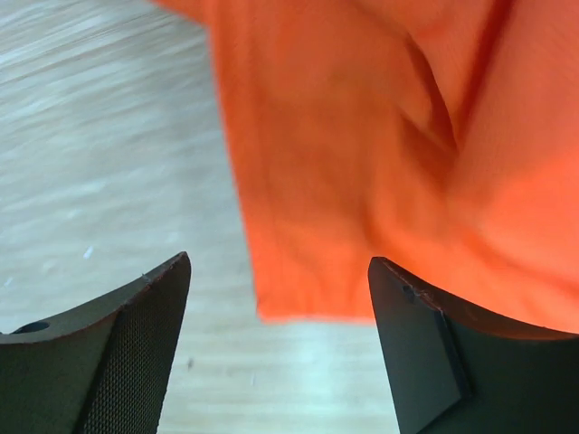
Check whether the distance from the camera to the orange t-shirt at (x=362, y=136) exceeds 0.2m. (yes/no)

No

Check whether the distance from the camera to the spot at (x=131, y=42) exceeds 0.2m. (yes/no)

No

Check whether the distance from the camera to the spot at (x=550, y=315) exceeds 0.1m. (yes/no)

Yes

Check whether the distance from the camera to the spot at (x=467, y=74) exceeds 0.054m. (yes/no)

Yes

